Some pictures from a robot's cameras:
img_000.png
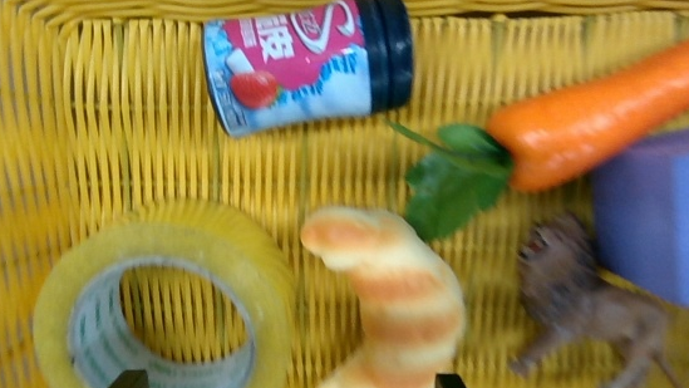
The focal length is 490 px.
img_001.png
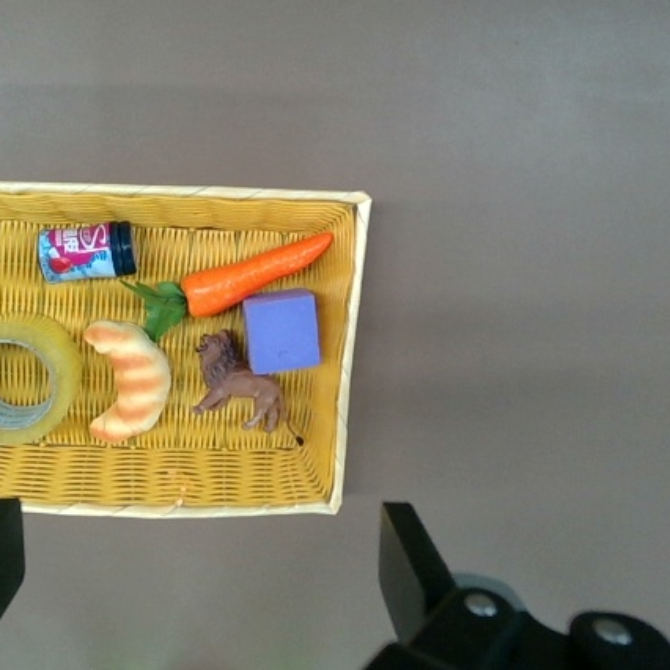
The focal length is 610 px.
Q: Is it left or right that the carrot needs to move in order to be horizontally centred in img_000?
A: left
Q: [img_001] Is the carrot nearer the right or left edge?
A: left
